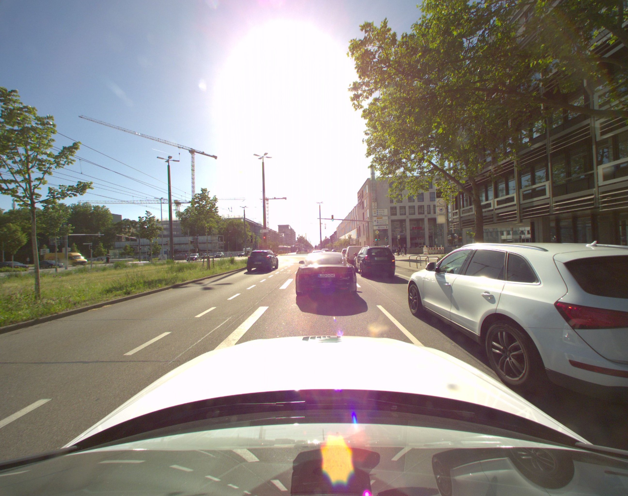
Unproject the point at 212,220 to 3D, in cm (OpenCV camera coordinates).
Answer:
(-756, -181, 1675)

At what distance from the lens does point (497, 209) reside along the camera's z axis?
2067 centimetres

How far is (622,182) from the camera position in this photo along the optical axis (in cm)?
1209

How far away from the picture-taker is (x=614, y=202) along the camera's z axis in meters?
12.5

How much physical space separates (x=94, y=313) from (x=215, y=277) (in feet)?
24.4

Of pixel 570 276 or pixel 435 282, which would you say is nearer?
pixel 570 276

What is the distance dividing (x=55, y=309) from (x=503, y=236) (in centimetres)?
8537

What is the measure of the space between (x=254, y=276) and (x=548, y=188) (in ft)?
66.5

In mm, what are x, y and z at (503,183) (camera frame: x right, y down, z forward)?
(16750, -5638, 21287)

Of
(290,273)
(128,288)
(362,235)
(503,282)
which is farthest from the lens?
(362,235)

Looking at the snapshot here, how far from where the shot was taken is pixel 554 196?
51.5 feet

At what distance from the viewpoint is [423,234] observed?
225ft

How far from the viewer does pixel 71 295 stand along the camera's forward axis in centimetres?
732

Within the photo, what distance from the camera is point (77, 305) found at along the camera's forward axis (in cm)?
637

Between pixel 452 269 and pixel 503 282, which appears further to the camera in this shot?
pixel 452 269

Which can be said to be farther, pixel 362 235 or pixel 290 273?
pixel 362 235

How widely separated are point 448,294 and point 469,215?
87.4 ft

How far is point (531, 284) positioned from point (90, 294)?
10376mm

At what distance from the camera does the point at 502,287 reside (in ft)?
9.18

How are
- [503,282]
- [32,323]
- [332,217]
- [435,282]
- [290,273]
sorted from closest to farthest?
1. [503,282]
2. [435,282]
3. [32,323]
4. [290,273]
5. [332,217]

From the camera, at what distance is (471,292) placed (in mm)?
3300

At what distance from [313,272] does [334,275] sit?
69 cm

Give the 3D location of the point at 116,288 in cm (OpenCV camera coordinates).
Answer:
(-769, 155, 893)
